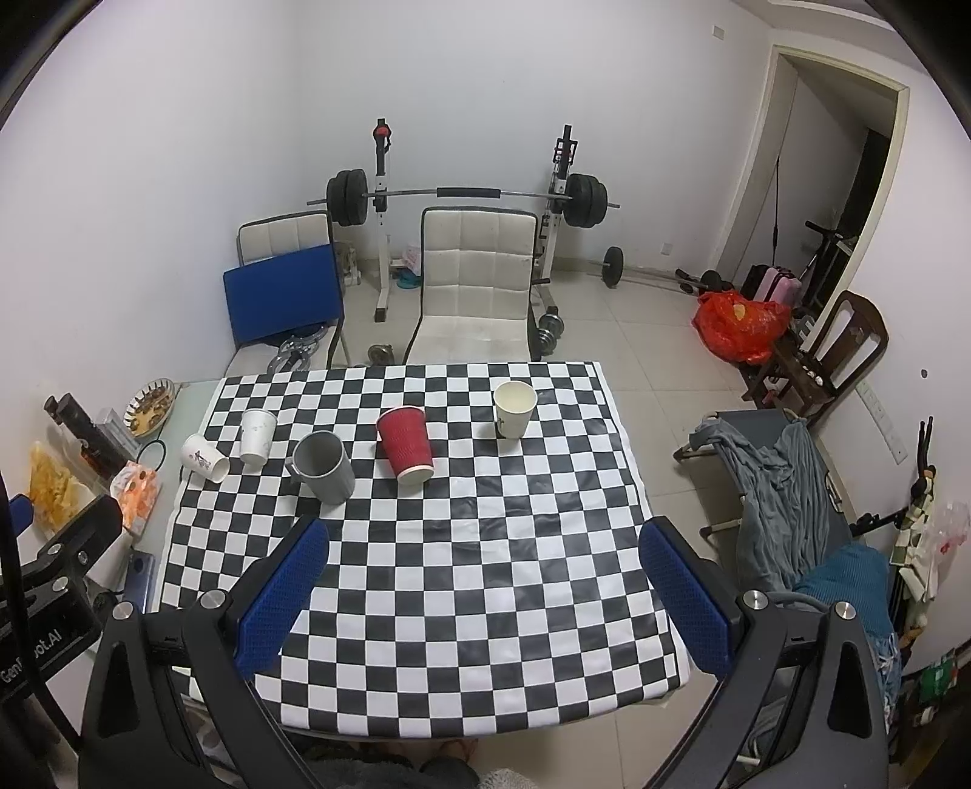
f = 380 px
If you counted objects on each side of the photo's vertical midline, which side's count, left or right, would include the white mug at (200, 456)? Answer: Left.
To push the white paper cup at (514, 398) away from the white mug at (200, 456), which side of the white paper cup at (514, 398) does my hand go on, right or left, from the camera's view? Answer: Left.
After rotating the picture a whole turn, is the grey mug at (328, 456) on the left or right of the white paper cup at (514, 398)? Answer: Left.
